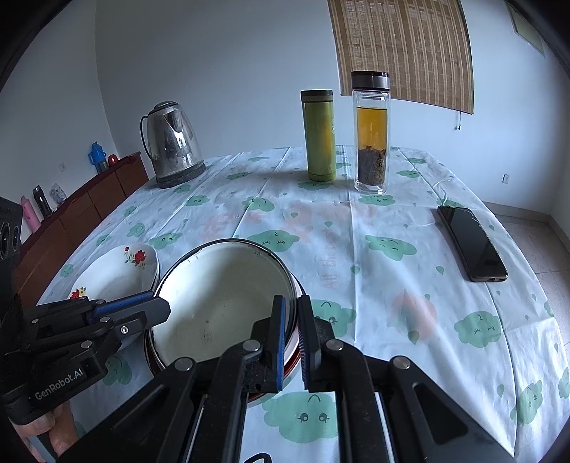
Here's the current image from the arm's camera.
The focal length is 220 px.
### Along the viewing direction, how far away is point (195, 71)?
approximately 128.3 centimetres

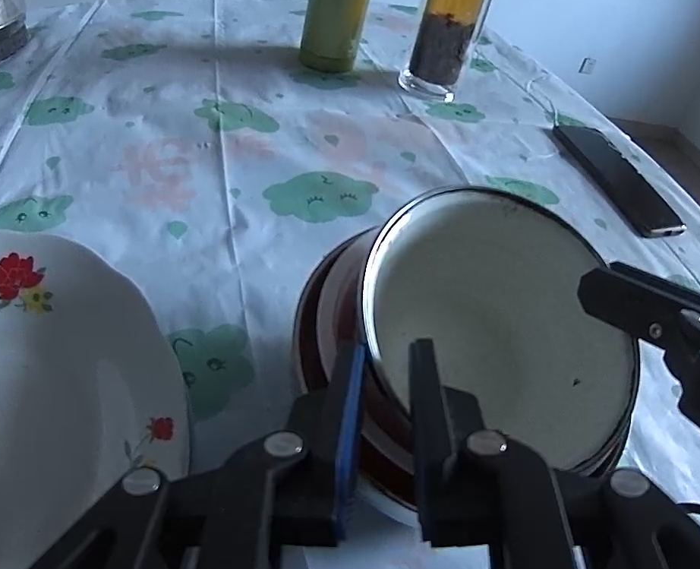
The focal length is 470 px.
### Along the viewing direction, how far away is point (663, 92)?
approximately 231.9 centimetres

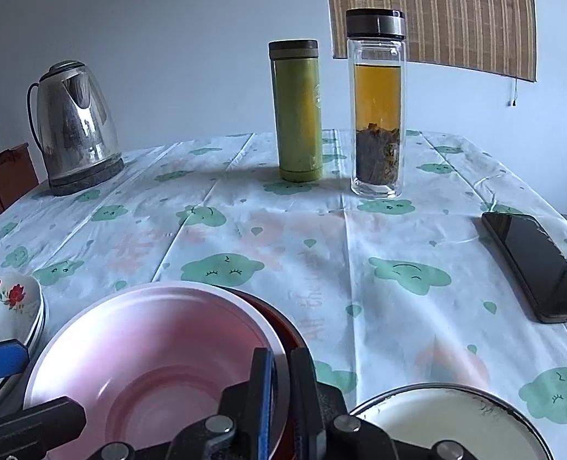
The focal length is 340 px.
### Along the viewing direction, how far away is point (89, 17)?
approximately 142.3 centimetres

